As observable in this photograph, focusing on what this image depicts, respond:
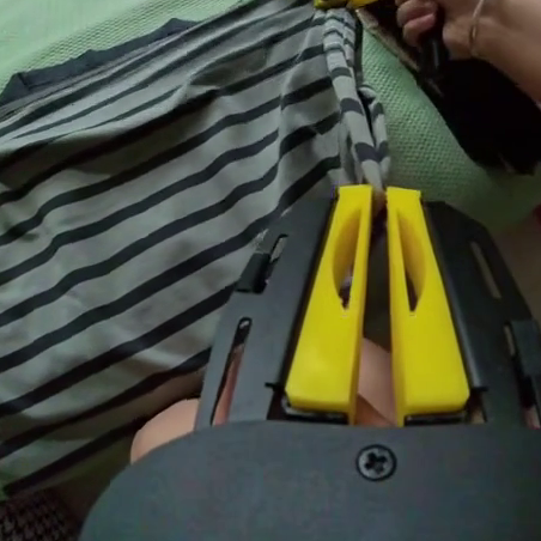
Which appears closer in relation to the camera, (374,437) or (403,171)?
(374,437)

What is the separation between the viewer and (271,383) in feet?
0.240

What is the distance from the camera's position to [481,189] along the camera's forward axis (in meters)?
0.356

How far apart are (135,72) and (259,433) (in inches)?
17.47

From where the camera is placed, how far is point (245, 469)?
0.057 m

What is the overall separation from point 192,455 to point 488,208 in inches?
17.27

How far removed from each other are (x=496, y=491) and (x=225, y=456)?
0.047 metres

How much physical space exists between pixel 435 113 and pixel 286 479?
0.452m

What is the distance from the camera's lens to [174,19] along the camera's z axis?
392 millimetres

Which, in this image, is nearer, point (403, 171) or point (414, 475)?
point (414, 475)

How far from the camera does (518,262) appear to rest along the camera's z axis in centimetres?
89.2

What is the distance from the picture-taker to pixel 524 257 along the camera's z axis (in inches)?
35.48

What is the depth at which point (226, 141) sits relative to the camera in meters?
0.312

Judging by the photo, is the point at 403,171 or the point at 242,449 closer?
the point at 242,449

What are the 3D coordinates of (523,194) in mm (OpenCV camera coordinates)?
(357, -100, 374)

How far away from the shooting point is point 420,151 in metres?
0.356

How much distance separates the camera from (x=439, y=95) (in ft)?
1.115

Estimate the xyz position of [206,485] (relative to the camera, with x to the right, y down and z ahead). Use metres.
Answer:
(-0.014, 0.038, 0.056)

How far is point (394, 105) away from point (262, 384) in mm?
415

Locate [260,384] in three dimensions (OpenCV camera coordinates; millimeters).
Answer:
(-3, 25, 73)

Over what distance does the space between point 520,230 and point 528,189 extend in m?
0.729
